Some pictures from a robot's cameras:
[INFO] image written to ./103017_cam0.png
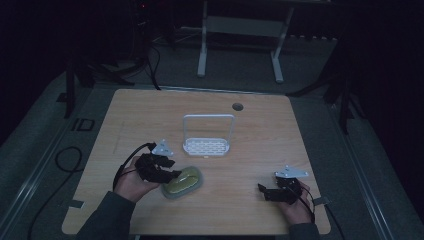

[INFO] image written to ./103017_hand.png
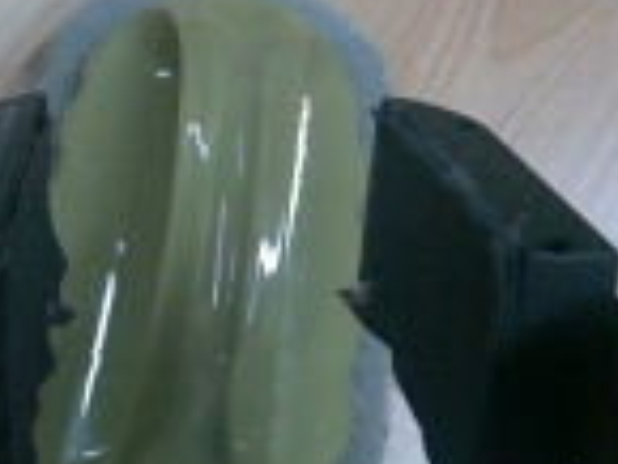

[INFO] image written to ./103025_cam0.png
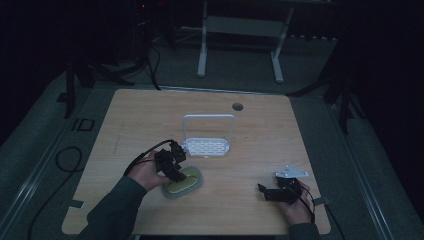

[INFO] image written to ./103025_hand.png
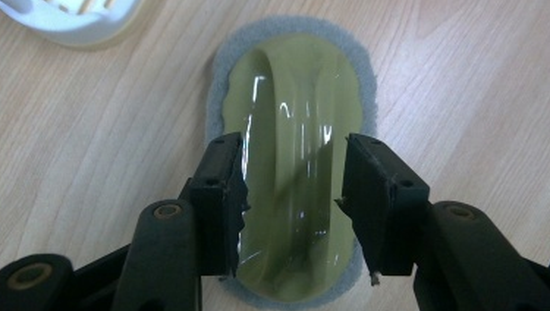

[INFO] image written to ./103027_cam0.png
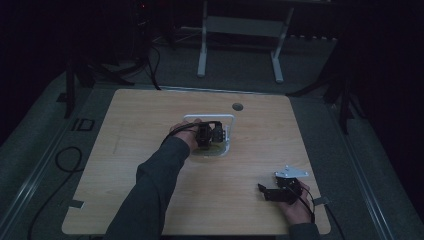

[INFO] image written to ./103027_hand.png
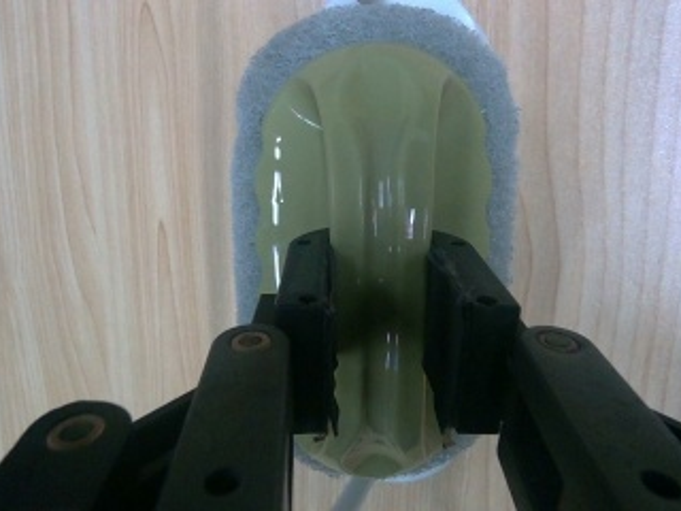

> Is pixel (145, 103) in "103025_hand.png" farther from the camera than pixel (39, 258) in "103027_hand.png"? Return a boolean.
false
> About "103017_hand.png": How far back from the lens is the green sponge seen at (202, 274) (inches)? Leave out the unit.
6.1
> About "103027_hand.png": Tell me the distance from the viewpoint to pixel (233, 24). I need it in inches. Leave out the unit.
7.4
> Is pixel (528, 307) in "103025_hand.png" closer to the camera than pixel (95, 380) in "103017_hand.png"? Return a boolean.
true
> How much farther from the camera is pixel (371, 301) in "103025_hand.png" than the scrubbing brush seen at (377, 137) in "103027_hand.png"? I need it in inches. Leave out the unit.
3.0
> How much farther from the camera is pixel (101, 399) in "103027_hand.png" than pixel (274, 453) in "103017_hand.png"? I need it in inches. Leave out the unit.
4.2
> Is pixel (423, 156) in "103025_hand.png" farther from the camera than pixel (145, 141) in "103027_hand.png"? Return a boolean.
false
